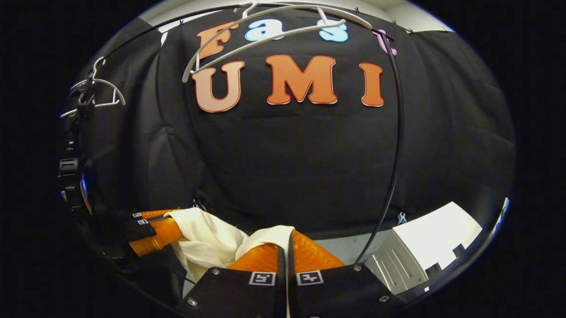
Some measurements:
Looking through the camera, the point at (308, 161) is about 88 cm away.
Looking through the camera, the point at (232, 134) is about 84 cm away.
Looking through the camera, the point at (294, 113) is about 80 cm away.
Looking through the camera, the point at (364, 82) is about 73 cm away.
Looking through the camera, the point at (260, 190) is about 95 cm away.
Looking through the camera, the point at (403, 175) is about 92 cm away.
